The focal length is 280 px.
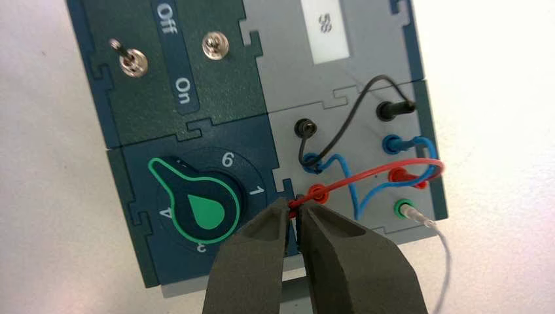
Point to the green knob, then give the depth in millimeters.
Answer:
[197,209], 165 millimeters

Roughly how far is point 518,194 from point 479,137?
74mm

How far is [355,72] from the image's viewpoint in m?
0.182

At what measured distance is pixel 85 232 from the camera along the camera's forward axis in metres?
0.271

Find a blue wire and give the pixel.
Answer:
[355,197]

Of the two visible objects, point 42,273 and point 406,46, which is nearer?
point 406,46

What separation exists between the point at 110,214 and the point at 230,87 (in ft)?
0.620

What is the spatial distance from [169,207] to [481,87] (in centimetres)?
30.2

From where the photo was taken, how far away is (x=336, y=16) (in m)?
0.180

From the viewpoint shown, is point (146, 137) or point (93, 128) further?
point (93, 128)

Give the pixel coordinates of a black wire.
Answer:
(351, 115)

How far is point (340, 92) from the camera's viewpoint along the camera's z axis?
0.600 ft

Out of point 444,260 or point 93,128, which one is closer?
point 93,128

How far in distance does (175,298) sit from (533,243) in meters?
0.374

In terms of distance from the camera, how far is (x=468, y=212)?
282 millimetres

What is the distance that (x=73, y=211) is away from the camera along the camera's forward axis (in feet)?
0.881

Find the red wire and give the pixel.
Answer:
[374, 171]

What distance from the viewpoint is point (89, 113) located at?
26.1 cm

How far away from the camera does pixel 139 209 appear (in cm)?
18.4

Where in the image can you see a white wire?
[418, 219]

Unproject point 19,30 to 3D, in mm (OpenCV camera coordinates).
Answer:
(-234, -114, 252)

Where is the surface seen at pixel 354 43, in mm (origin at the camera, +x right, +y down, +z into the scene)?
(51, -73, 181)
